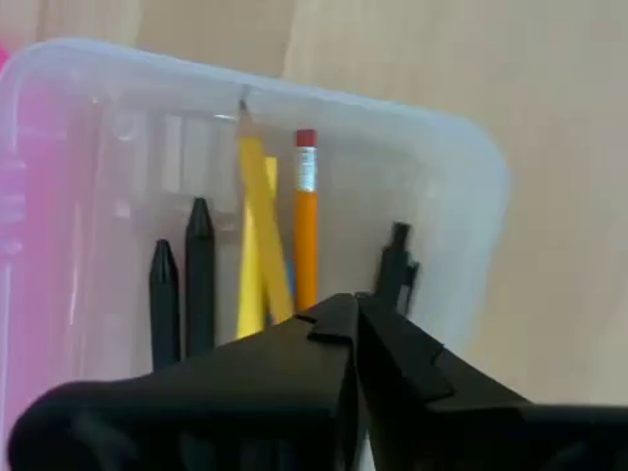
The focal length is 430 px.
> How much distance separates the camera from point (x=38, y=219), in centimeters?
13.2 centimeters
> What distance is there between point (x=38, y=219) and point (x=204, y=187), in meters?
0.054 meters
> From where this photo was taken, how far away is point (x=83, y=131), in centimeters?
13.8 centimeters
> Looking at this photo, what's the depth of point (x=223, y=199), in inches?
5.7 inches
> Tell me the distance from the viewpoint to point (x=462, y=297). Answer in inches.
6.1 inches
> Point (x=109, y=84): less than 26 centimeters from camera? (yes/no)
yes
